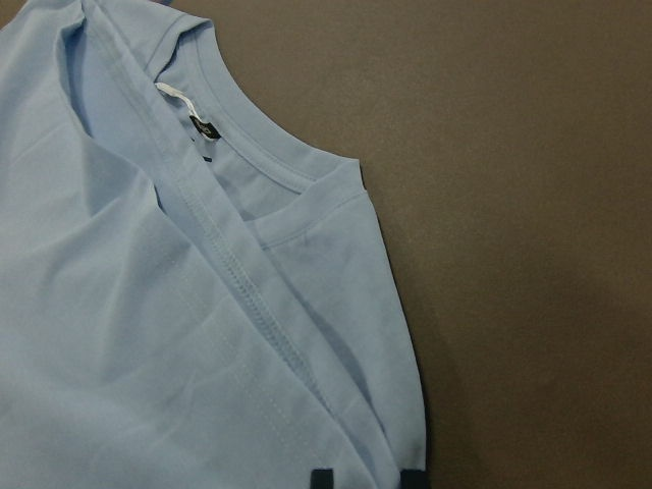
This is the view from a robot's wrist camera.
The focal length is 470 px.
Input: Next: depth of the surface at (409, 289) minus depth of the surface at (609, 452).
Output: Roughly 44 mm.
Input: What depth does the camera see the surface at (279, 348) at?
Output: Looks like 196 mm.
Input: Any idea how far the surface at (411, 122) is from the surface at (279, 348)?
Output: Estimated: 119 mm.
Input: Find the distance between the surface at (93, 435) and the camera.
Output: 210 mm, roughly.
Input: how far the surface at (409, 289) from the surface at (265, 377)
Output: About 69 mm.
